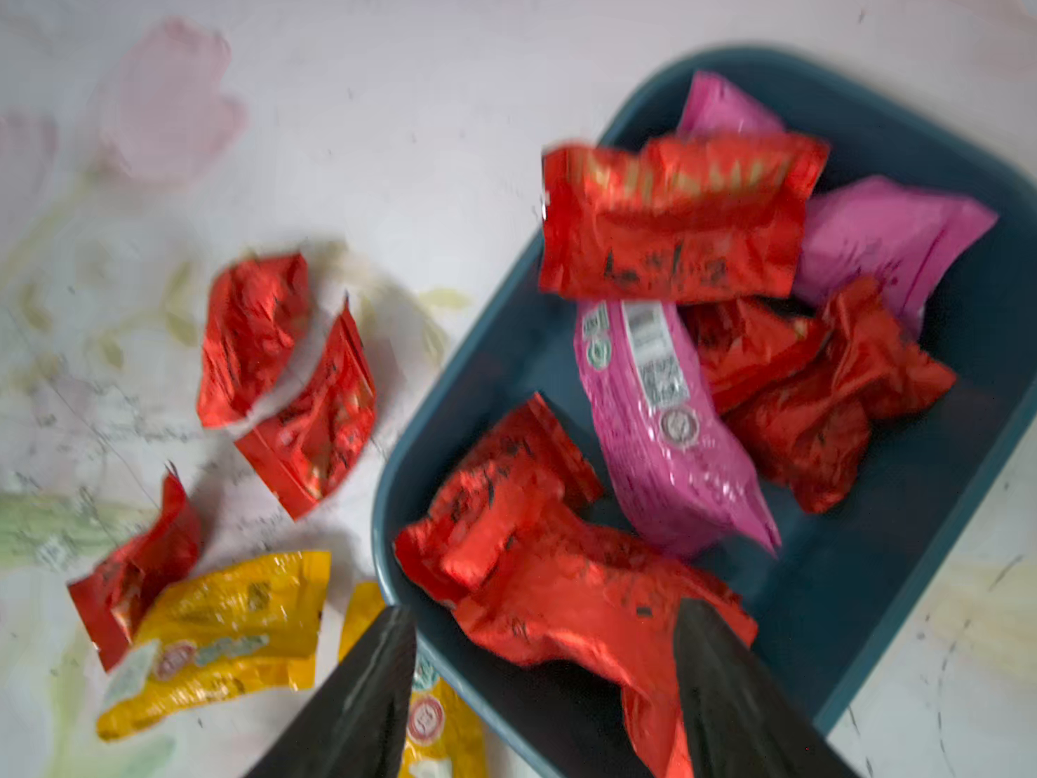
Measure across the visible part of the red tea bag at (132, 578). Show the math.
True span ≈ 7.8 cm
Opposite edges: (87, 631), (194, 509)
Apparent span = √((194 - 87)² + (631 - 509)²) = 162 px
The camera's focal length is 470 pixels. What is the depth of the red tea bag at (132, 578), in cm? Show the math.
Depth = focal length · true span / apparent span = 470 · 7.8 / 162 = 22.6 cm
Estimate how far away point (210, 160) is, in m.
0.292
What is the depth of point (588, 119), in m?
0.257
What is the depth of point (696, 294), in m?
0.174
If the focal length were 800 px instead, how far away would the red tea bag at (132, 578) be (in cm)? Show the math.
Depth = focal length · true span / apparent span = 800 · 7.8 / 162 = 38.5 cm
